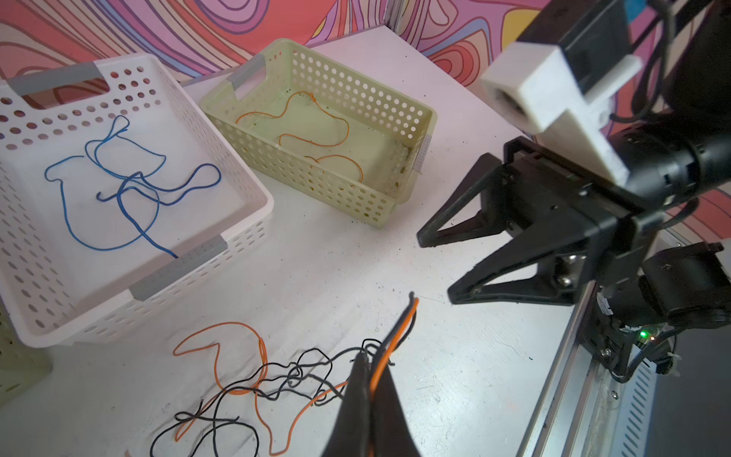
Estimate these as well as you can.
### checking depth order, the spot at pixel <374, 429> or the spot at pixel <525, 208> nearer the camera?
The spot at pixel <374, 429>

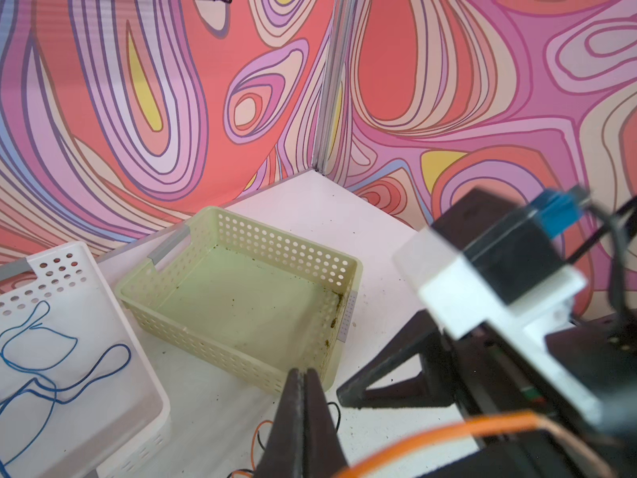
### checking depth order, the spot at pixel <144, 403> or the spot at pixel <40, 167> nearer the camera?
The spot at pixel <144, 403>

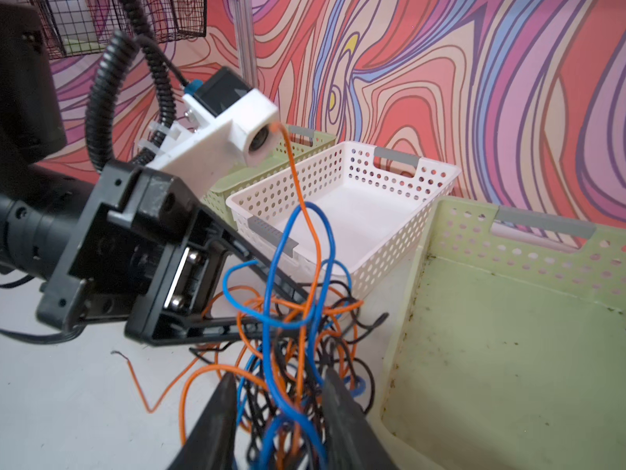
### checking depth order, the spot at pixel <465, 81> or the spot at pixel <6, 447> nearer the camera?
The spot at pixel <6, 447>

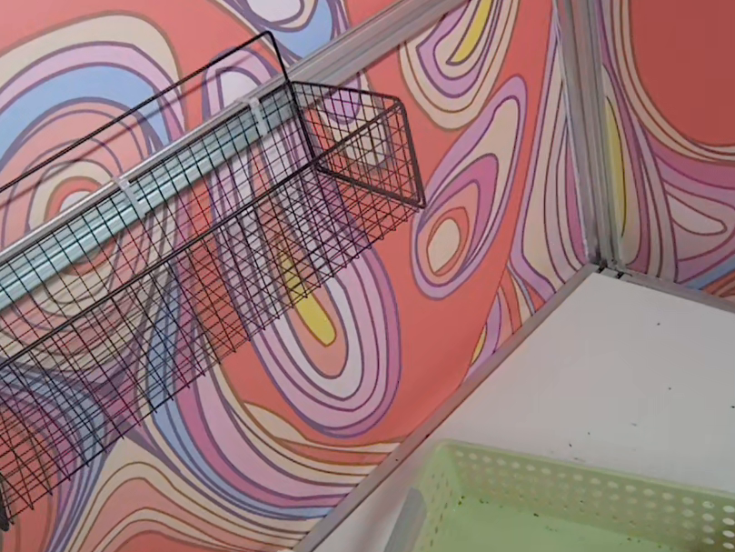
### checking depth order, the spot at pixel <501, 475> or the spot at pixel <446, 218> nearer the camera?
The spot at pixel <501, 475>

